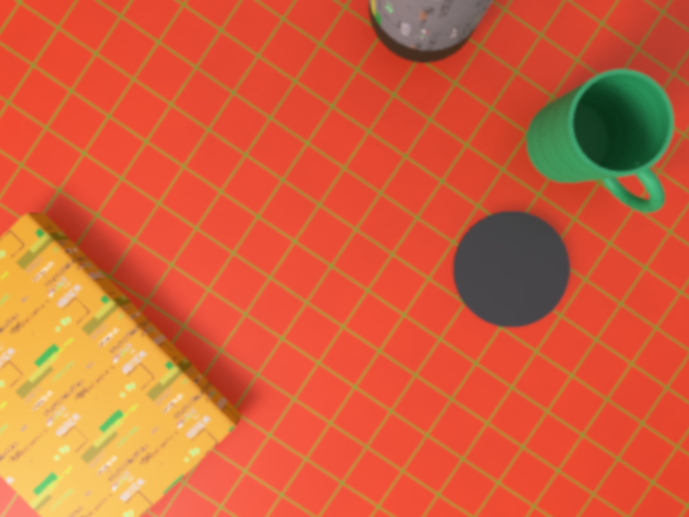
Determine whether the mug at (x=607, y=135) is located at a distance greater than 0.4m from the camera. yes
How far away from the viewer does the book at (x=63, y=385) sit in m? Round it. 0.50
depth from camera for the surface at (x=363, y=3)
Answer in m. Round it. 0.49
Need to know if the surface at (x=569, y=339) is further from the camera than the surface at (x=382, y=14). yes
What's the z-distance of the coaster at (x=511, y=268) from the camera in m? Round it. 0.50
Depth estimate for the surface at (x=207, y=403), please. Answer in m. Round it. 0.49
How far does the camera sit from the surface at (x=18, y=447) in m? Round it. 0.50
